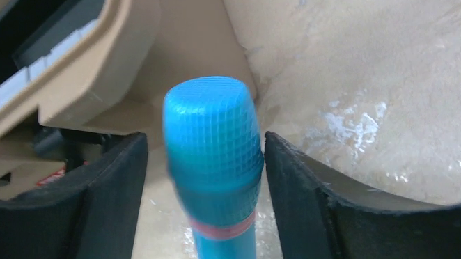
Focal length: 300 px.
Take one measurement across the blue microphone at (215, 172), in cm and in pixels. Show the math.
Actual size ≈ 4.1 cm
Opposite edges: (172, 179), (263, 166)
Apparent size = sqrt((263 - 172)^2 + (179 - 166)^2) = 92 px
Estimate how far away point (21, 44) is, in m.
0.387
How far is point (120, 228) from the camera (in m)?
0.105
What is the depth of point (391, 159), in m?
0.205
